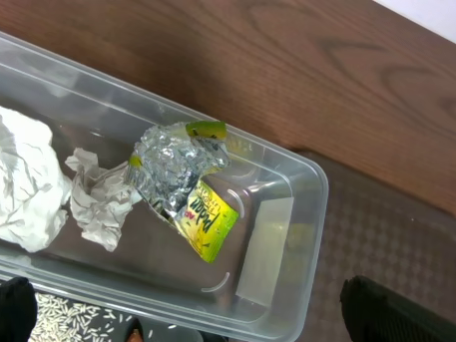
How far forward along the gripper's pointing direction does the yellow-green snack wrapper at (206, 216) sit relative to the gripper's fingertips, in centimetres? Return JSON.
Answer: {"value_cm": 18.0}
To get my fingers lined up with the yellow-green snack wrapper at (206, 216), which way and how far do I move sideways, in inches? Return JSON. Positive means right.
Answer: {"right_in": 0.7}
